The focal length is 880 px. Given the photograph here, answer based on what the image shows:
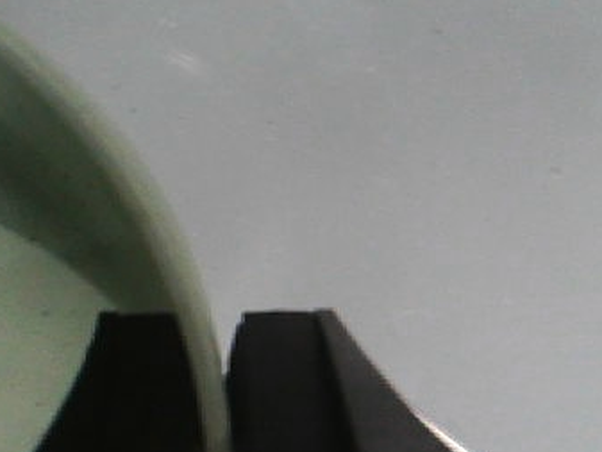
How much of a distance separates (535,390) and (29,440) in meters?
0.112

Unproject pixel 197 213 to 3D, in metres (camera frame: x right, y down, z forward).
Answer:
(-0.024, -0.003, 0.205)

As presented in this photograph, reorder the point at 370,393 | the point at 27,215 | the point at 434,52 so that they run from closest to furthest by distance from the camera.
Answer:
the point at 370,393 < the point at 27,215 < the point at 434,52

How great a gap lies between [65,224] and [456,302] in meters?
0.093

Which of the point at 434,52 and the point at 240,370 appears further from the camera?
the point at 434,52

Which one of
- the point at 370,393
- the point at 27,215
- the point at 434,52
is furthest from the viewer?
the point at 434,52

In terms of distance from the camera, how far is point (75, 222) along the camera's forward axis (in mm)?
158

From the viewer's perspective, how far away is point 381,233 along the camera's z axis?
0.205 metres

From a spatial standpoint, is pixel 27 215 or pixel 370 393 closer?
pixel 370 393

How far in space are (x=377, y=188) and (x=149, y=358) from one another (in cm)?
10.9

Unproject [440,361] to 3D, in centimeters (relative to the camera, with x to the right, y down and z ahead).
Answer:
(3.1, 3.0, 20.9)

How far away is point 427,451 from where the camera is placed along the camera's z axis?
0.086 metres

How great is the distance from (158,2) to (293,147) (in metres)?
0.046

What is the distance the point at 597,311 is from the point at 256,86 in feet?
0.296

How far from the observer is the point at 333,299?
20.7 centimetres

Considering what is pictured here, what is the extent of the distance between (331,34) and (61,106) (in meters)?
0.064

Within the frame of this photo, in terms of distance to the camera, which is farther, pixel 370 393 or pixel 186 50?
pixel 186 50

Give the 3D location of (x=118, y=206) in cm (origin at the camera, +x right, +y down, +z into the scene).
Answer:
(-3.8, -0.4, 18.0)

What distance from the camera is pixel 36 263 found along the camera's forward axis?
0.159 metres

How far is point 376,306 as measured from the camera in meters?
0.207

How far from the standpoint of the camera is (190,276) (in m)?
0.204

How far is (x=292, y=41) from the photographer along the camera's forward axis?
7.84 inches

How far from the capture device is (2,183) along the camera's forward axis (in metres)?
0.156
